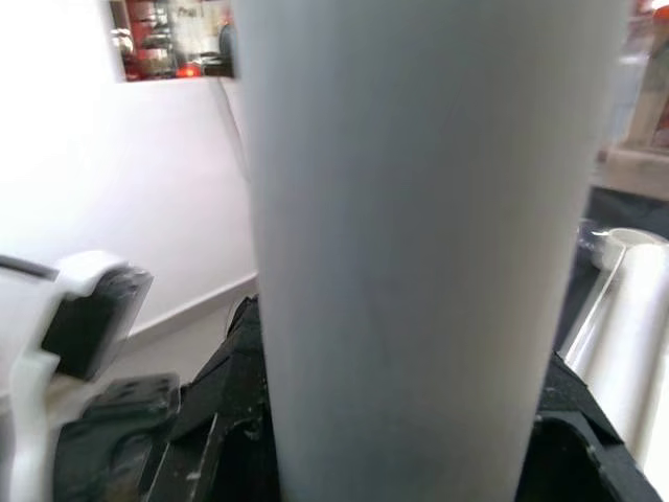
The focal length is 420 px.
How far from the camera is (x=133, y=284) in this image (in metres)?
0.15

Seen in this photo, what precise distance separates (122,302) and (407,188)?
0.13 m

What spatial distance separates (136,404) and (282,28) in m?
0.14

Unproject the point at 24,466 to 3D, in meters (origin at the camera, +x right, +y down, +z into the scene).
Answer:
(-0.094, 0.067, 0.128)

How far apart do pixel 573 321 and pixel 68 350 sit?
0.36 m

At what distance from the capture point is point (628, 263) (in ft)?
1.35

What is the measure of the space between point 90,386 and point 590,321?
0.35m

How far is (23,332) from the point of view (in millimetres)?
126

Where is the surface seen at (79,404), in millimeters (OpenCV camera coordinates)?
(-83, 51, 137)

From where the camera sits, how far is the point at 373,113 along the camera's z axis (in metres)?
0.05

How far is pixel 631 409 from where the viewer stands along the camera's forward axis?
258mm

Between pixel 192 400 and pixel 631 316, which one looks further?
pixel 631 316

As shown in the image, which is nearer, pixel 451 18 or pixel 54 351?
pixel 451 18

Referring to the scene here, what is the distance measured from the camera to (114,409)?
14.2cm

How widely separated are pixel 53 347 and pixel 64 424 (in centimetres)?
2.5

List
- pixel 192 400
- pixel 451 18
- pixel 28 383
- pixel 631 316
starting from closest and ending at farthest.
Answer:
pixel 451 18 → pixel 192 400 → pixel 28 383 → pixel 631 316

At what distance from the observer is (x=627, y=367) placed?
284mm

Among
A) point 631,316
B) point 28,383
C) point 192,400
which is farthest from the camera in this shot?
point 631,316

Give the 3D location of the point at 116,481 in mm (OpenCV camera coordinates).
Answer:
(-71, 76, 137)

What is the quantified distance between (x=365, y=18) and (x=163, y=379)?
0.520 ft

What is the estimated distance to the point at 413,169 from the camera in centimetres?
4.7

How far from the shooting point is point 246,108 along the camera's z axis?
0.173 feet

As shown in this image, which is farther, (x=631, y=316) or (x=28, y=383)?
(x=631, y=316)
